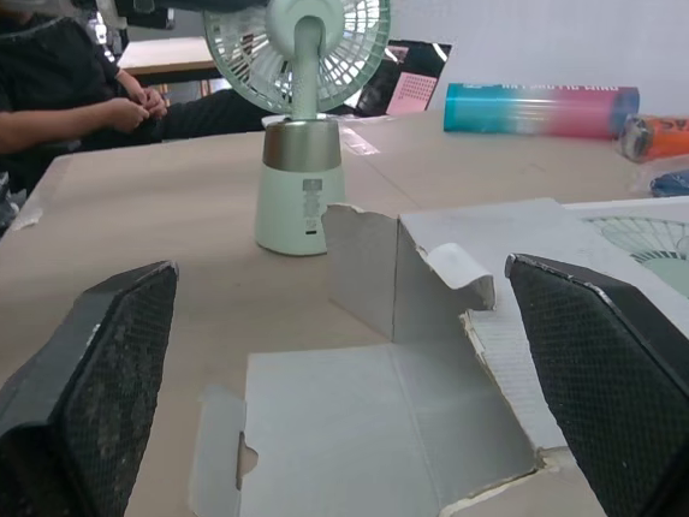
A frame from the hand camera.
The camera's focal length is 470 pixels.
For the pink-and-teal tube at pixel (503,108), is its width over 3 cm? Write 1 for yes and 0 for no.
1

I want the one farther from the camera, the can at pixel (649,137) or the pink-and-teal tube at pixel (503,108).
the pink-and-teal tube

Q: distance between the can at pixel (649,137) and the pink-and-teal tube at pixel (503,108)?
17.1 cm

